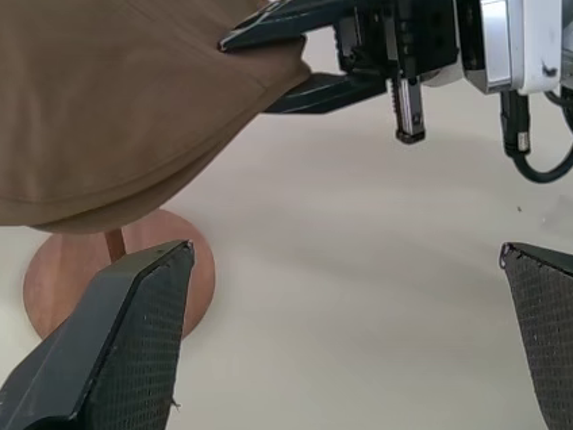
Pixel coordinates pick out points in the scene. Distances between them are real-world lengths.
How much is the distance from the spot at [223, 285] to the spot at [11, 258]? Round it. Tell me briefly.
Looks like 0.16 meters.
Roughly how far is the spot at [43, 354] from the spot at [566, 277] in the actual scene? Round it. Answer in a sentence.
They're about 0.08 meters apart.
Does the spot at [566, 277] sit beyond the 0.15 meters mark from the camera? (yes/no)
no
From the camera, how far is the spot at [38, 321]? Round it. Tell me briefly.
About 0.36 meters from the camera.
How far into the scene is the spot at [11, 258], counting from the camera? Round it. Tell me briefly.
Roughly 0.41 meters from the viewpoint.
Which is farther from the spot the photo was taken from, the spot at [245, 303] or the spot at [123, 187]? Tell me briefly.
The spot at [245, 303], I'd say.
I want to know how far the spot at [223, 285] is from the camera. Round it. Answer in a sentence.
It's about 0.41 meters away.
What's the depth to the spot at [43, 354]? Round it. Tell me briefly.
Approximately 0.07 meters.
